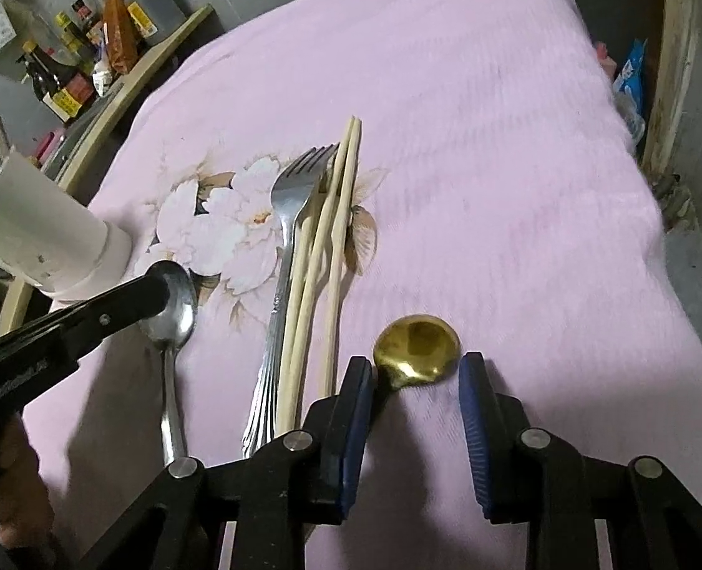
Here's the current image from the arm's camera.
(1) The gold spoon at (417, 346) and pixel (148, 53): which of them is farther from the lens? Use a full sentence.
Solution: Of the gold spoon at (417, 346) and pixel (148, 53), the one with the larger depth is pixel (148, 53).
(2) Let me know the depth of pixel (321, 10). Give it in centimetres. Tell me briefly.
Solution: Measured from the camera, pixel (321, 10) is 30.3 centimetres away.
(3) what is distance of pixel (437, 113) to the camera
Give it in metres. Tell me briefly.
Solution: Pixel (437, 113) lies at roughly 0.186 metres from the camera.
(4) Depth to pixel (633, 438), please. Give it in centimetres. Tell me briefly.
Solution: Pixel (633, 438) appears at a camera distance of 9.0 centimetres.
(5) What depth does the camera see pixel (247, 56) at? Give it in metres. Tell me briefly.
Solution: Pixel (247, 56) sits 0.310 metres from the camera.
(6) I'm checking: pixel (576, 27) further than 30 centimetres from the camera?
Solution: no
